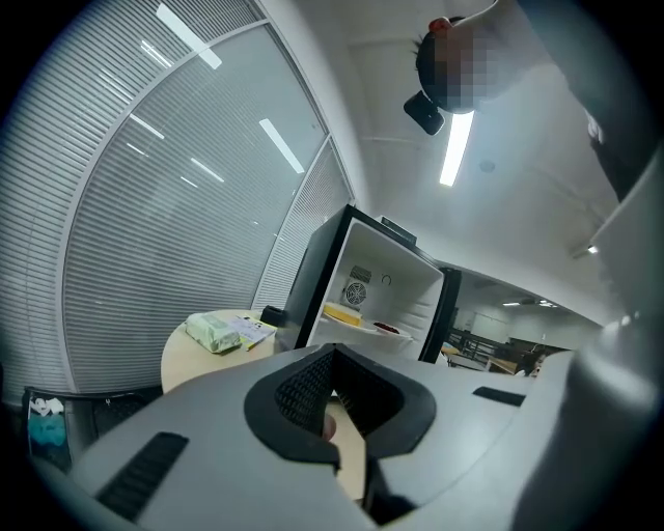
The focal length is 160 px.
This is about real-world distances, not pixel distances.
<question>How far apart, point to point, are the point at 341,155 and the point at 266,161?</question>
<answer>It comes to 1.040 metres.</answer>
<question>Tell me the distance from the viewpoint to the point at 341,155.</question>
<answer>Roughly 1.538 metres.</answer>
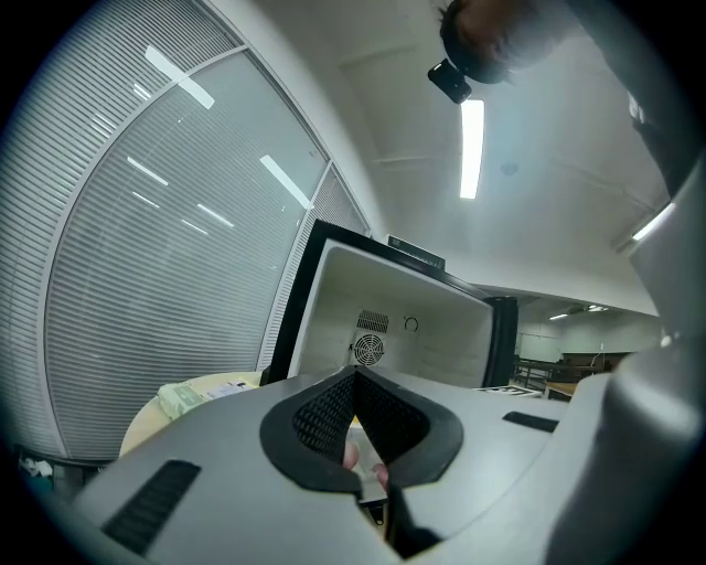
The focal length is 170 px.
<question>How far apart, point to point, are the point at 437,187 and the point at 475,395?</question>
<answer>It comes to 2.842 metres.</answer>
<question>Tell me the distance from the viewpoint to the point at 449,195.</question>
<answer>Roughly 2.195 metres.</answer>
